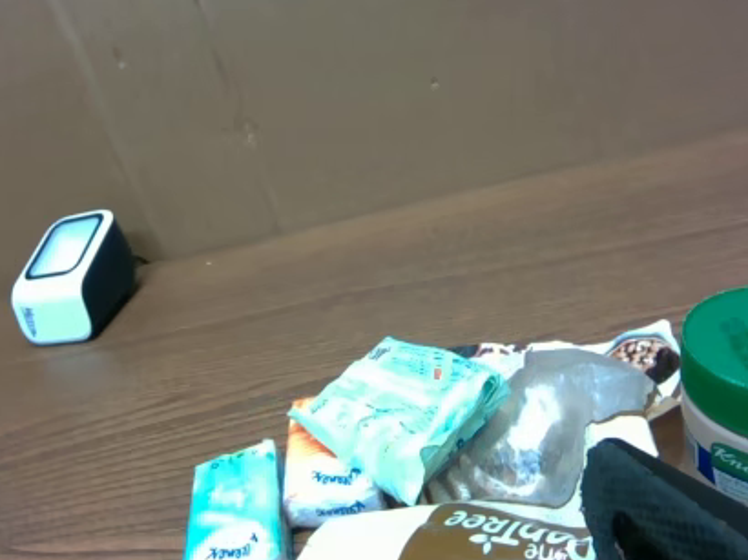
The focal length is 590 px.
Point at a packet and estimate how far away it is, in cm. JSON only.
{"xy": [413, 398], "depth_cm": 28.8}
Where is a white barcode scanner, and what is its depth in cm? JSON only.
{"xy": [77, 280], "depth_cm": 55.5}
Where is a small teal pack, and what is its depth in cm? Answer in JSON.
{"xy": [236, 540], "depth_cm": 28.2}
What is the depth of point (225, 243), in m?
0.68
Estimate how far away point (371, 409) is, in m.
0.30
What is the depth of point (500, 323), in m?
0.40
